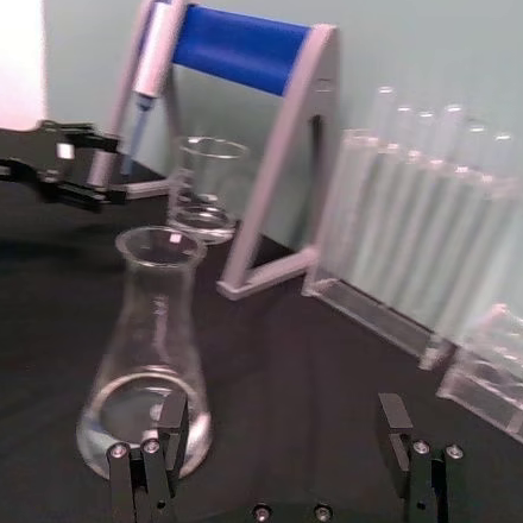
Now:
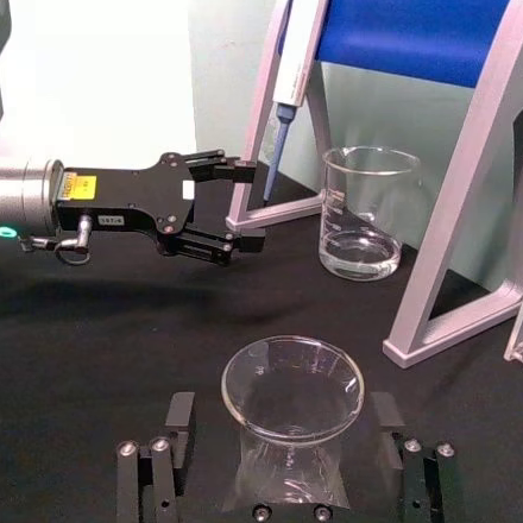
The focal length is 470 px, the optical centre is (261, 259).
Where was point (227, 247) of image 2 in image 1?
[100, 197]
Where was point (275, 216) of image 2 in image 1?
[132, 193]
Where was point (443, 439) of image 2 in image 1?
[259, 341]
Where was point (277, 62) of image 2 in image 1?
[138, 59]
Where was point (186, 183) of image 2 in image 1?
[62, 146]
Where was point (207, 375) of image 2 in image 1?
[77, 305]
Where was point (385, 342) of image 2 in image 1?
[218, 282]
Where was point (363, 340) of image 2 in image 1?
[203, 283]
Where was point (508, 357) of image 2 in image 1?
[308, 294]
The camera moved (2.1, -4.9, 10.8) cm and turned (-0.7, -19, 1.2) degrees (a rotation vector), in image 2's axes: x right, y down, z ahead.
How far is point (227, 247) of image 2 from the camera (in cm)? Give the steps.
Match in image 1: (100, 197)
Lens distortion: small
Without the rotation = (100, 197) rotated by (0.7, 19, -1.2) degrees = (260, 196)
Disparity in y = 196 - 247 = -51 px
Pixels from centre = 196 - 259 = -63 px
Depth = (focal length × move down - pixels from centre × move ahead) / disparity = (470 × (-4.9) - (-63) × 10.8) / (-51) = (-2303 - (-680.4)) / (-51) = -1622.6 / (-51) = 31.8 cm
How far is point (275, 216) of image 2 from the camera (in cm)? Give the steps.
Match in image 1: (132, 193)
Lens distortion: small
Without the rotation = (132, 193) rotated by (0.7, 19, -1.2) degrees = (290, 190)
Disparity in y = 190 - 216 = -26 px
Pixels from centre = 190 - 259 = -69 px
Depth = (focal length × move down - pixels from centre × move ahead) / disparity = (470 × (-4.9) - (-69) × 10.8) / (-26) = (-2303 - (-745.2)) / (-26) = -1557.8 / (-26) = 59.9 cm
